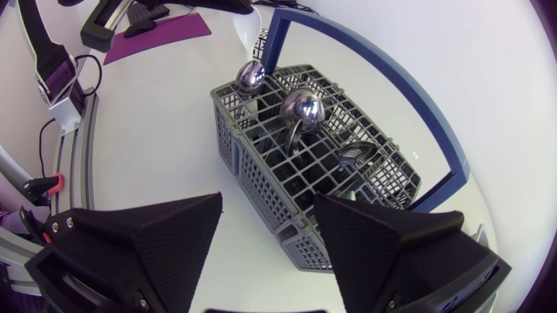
Find the distance between the surface at [257, 262] and the surface at [376, 63]. I need it in centimetres. About 24.2 centimetres, straight-line.
What is the depth value of the surface at [137, 155]? I need it in centimetres. That's 26.6 centimetres.
The surface at [247, 291] is how far from the camera? I need it in centimetres. The depth is 19.3 centimetres.
